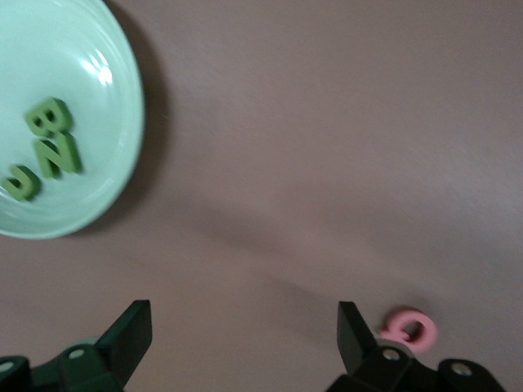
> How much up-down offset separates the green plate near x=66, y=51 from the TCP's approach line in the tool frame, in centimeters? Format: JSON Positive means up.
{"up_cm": 16.7}
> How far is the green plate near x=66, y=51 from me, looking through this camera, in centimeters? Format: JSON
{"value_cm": 23.7}
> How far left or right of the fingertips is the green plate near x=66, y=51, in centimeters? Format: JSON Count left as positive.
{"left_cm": 13.9}
